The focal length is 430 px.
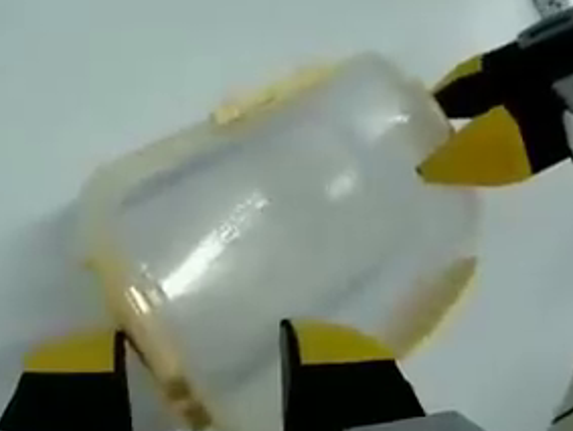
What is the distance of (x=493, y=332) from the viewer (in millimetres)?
297

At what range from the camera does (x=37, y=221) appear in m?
0.168

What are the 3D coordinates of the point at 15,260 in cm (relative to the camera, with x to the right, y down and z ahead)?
(-11.4, 2.4, 15.9)

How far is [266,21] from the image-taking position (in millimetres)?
266

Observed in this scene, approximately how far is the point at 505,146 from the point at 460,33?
313 millimetres

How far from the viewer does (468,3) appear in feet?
1.452

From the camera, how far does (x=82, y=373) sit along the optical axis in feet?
0.283

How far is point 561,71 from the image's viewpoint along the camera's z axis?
177 mm

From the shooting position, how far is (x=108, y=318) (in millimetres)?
174

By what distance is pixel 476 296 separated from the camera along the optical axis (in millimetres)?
296

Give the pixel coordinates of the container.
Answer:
(268, 229)

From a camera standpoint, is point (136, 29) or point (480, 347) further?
point (480, 347)

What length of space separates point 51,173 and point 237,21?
0.154 meters

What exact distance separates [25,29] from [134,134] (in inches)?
3.39

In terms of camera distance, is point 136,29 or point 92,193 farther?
point 136,29

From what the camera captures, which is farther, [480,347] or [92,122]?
[480,347]

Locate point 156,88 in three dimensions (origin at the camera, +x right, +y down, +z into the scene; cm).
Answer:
(-6.8, -6.7, 21.4)

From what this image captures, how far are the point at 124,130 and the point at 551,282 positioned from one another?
0.395 metres
